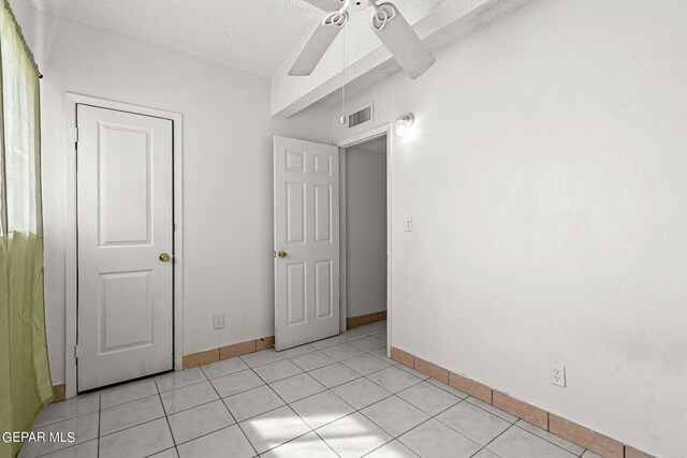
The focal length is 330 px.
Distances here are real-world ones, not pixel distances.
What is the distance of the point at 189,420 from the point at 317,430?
0.79m

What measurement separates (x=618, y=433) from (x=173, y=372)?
2.94 metres

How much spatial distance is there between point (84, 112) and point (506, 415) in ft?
11.4

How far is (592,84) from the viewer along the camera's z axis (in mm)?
1713

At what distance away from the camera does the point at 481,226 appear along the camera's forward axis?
7.29 feet

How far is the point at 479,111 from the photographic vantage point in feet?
7.28

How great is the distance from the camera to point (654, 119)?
1.52 meters

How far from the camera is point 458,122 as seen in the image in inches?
92.6

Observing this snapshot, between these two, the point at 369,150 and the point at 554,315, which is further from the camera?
the point at 369,150

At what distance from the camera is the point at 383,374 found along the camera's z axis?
8.65ft

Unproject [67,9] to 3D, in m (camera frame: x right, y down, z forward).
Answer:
(-1.83, -1.46, 2.21)

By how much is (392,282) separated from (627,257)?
1.67 m

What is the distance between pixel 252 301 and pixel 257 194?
3.34 feet

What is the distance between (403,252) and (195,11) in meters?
2.31

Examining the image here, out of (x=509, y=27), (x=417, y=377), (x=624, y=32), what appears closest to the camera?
(x=624, y=32)

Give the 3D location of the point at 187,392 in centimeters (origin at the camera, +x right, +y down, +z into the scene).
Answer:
(-112, 117, 239)

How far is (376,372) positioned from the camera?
2.68 meters

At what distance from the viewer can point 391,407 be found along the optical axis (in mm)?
2164

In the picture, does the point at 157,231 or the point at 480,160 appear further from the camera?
the point at 157,231

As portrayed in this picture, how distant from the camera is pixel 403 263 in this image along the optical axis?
2832 millimetres

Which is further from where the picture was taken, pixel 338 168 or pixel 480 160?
pixel 338 168

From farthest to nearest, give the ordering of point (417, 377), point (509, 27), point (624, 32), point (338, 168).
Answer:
point (338, 168)
point (417, 377)
point (509, 27)
point (624, 32)

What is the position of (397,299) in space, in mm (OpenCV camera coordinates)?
(471, 615, 2896)
